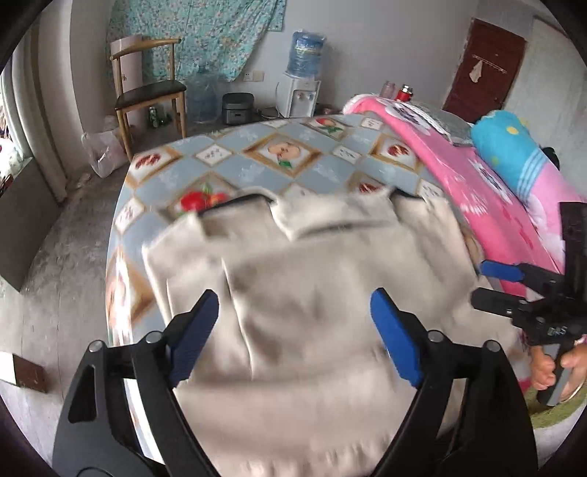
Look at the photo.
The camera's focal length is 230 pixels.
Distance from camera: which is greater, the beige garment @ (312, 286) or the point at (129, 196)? The point at (129, 196).
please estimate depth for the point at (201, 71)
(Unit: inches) Approx. 50.2 inches.
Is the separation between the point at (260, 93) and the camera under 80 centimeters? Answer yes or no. No.
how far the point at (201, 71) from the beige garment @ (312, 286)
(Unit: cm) Approx. 180.1 centimeters.
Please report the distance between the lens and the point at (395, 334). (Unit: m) Approx. 0.081 meters.
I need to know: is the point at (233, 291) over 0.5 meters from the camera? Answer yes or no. No.
